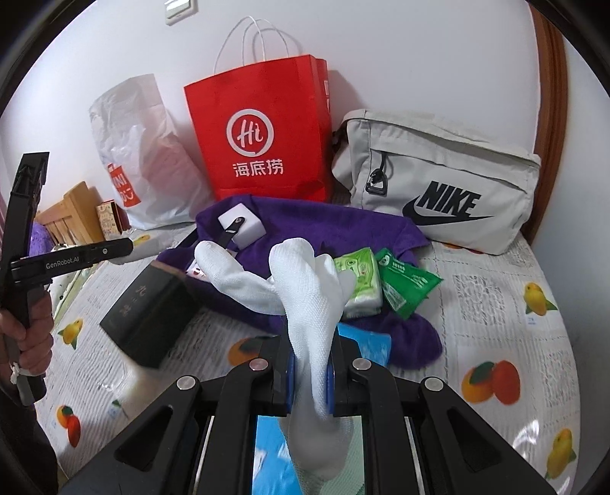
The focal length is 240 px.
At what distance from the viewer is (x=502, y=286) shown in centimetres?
25.3

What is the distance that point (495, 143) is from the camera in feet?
0.78

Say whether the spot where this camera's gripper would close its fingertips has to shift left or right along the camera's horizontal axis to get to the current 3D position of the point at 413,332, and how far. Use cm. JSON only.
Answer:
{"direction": "right", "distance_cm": 9.5}

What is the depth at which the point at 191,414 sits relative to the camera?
5.0 centimetres

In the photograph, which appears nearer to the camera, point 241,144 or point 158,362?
point 158,362

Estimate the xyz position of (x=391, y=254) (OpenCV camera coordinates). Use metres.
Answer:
(0.104, -0.005, 0.287)

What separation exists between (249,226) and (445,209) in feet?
0.95

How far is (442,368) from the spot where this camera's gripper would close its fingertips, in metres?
0.17

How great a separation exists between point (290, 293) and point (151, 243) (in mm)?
196

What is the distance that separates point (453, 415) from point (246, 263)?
1.033ft

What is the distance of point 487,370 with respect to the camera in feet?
0.58

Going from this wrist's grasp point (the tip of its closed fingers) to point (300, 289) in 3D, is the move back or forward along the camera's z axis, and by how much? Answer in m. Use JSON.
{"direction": "back", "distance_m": 0.028}

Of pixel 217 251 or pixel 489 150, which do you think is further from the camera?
pixel 489 150

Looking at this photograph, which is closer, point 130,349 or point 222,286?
point 222,286

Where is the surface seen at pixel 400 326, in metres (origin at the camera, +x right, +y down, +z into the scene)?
(0.084, 0.063, 0.200)

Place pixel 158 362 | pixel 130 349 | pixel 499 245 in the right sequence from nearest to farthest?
1. pixel 130 349
2. pixel 158 362
3. pixel 499 245

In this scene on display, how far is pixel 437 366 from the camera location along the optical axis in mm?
196

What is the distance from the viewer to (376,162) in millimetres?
316

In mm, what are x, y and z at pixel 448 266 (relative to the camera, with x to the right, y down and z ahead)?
(197, 11, 293)

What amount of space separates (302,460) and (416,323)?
0.17m

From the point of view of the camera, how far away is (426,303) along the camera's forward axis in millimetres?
255

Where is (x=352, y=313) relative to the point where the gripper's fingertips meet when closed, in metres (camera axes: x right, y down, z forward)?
(0.044, 0.021, 0.110)

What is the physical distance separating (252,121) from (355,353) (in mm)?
365

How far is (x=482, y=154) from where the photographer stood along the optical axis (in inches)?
9.70

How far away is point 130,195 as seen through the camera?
0.35 metres

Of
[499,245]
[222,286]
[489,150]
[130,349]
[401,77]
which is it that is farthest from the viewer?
[401,77]

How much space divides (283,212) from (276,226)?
2.8cm
